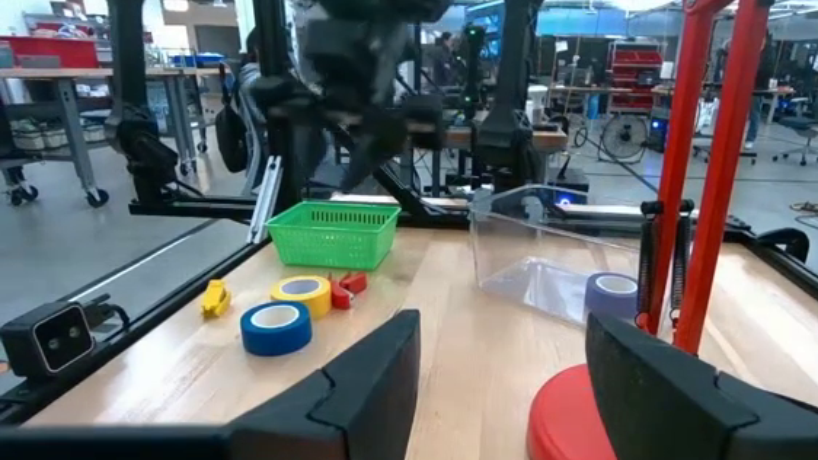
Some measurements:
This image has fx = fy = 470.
The blue tape roll at (277, 320), left of the hand or right of it?
A. right B. left
B
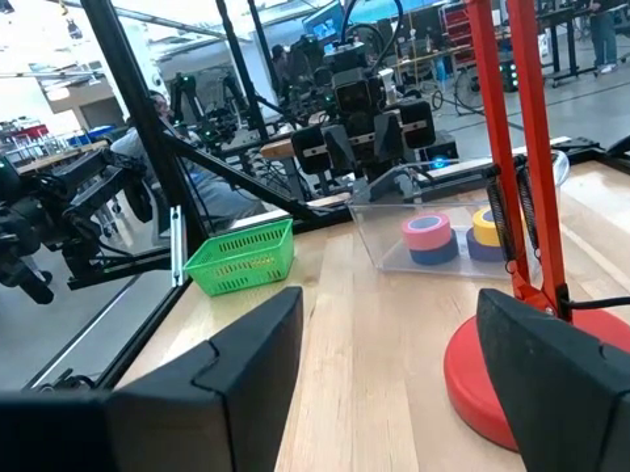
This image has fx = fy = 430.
The blue tape roll at (439, 256), left of the hand or right of it?
A. right B. left
A
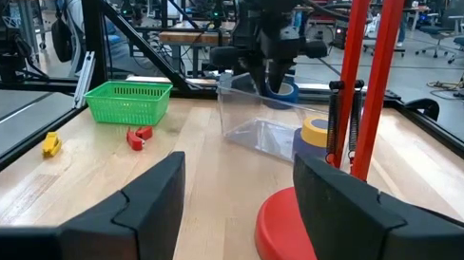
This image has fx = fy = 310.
The blue tape roll at (292, 94), left of the hand or right of it?
A. left B. right
B
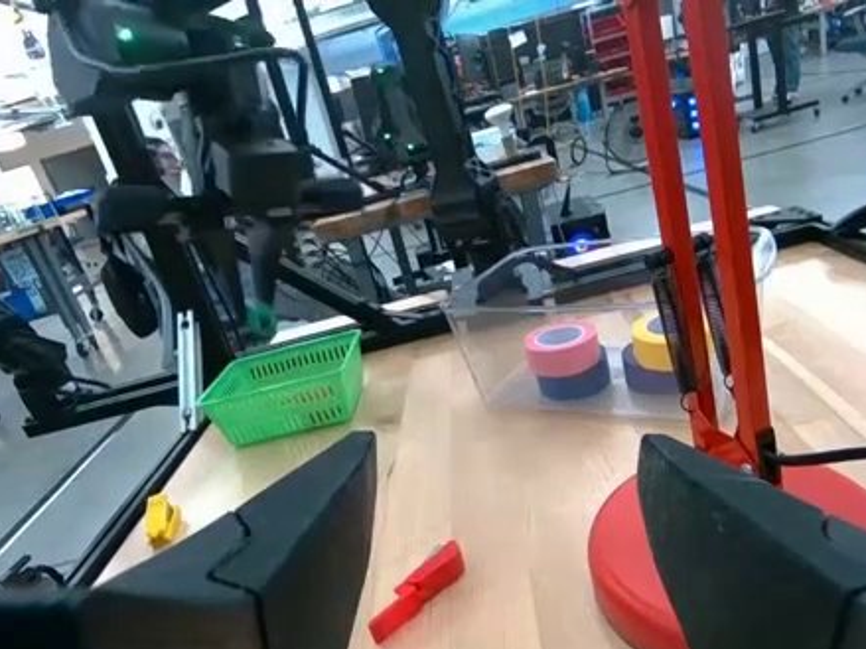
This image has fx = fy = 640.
The blue tape roll at (580, 385), left of the hand or right of it?
A. left B. right
B
